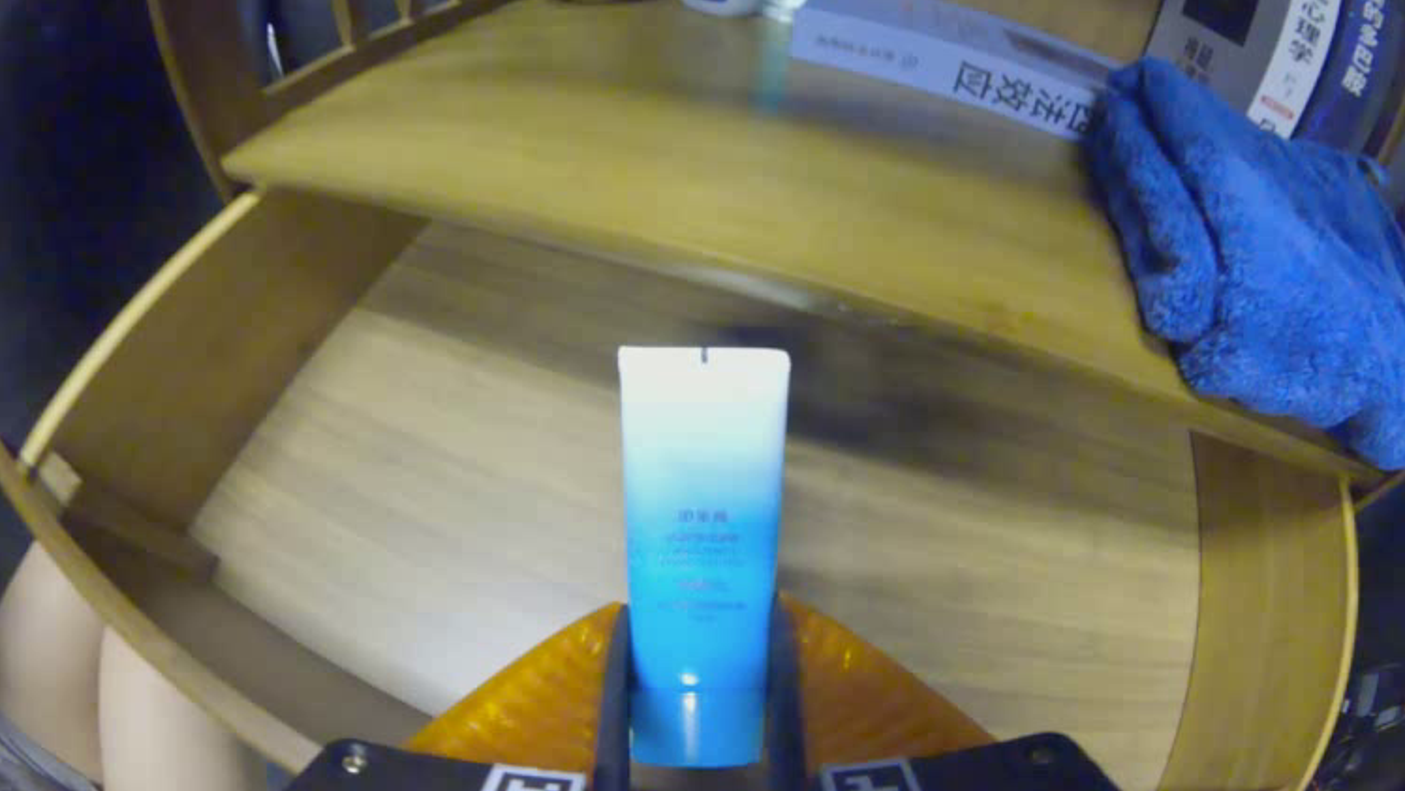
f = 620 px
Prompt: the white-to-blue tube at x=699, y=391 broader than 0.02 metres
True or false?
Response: True.

